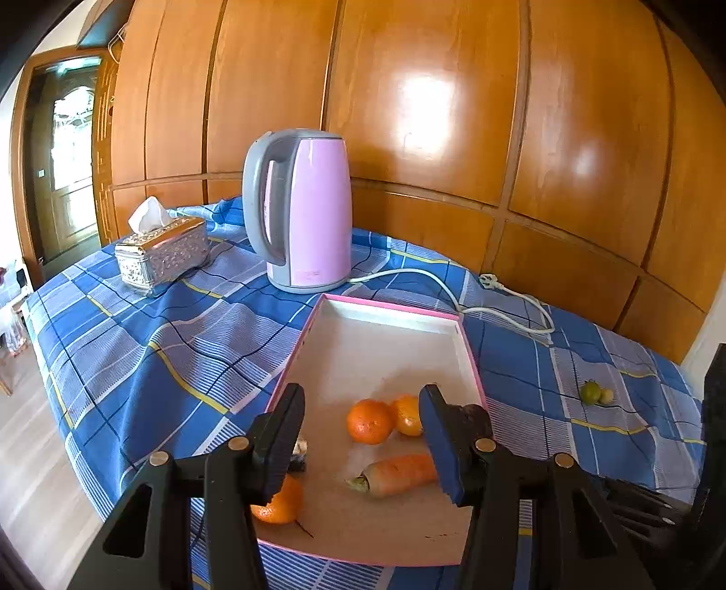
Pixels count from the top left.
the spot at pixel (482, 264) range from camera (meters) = 0.534
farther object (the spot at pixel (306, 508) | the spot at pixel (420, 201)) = spot at pixel (420, 201)
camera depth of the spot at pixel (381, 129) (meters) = 0.459
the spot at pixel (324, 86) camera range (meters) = 0.436
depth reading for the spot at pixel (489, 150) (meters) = 0.414
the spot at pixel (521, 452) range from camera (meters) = 0.221
